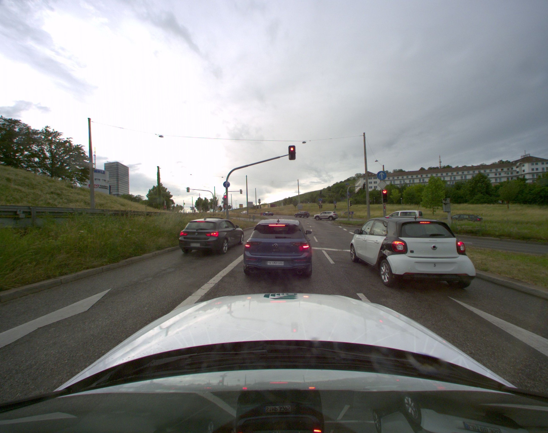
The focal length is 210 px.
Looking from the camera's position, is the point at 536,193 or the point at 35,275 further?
the point at 536,193

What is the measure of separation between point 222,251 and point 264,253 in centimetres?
389

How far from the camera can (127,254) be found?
22.3 ft

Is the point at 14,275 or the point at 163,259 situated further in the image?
the point at 163,259

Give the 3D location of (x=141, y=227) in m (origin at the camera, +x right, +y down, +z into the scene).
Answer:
(-5.83, 0.53, 8.75)

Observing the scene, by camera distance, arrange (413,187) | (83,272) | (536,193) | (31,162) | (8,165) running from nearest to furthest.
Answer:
(83,272) < (8,165) < (31,162) < (536,193) < (413,187)

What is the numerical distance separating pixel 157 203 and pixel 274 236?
48640 mm

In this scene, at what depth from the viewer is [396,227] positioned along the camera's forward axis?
4.58 metres

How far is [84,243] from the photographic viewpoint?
586 cm

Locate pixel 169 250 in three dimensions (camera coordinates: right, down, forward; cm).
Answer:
(-451, 145, 849)

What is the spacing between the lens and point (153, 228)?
9.35 m

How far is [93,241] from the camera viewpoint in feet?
20.1

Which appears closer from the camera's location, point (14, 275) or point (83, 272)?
point (14, 275)

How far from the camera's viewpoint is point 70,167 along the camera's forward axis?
3678 centimetres

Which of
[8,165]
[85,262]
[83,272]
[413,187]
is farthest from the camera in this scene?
[413,187]

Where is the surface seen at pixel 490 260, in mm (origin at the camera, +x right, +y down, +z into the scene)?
(6919, 1437, 6673)

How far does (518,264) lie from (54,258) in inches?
498

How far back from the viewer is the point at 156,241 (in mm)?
8541

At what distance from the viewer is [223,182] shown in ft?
59.2

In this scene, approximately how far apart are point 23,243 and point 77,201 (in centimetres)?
2906

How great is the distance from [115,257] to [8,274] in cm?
216

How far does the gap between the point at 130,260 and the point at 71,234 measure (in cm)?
167

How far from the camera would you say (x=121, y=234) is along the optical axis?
7779 millimetres
